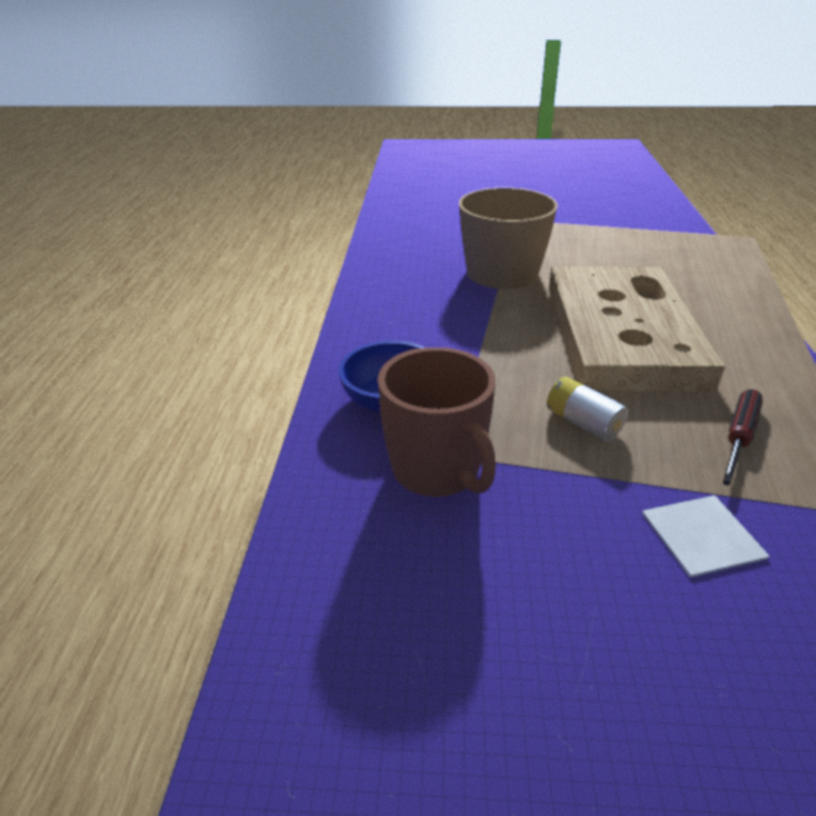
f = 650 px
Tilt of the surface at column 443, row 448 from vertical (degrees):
4
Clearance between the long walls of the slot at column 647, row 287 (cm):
3
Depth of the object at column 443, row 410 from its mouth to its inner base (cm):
8
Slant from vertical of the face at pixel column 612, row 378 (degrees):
0
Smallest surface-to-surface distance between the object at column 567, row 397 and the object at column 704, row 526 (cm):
8
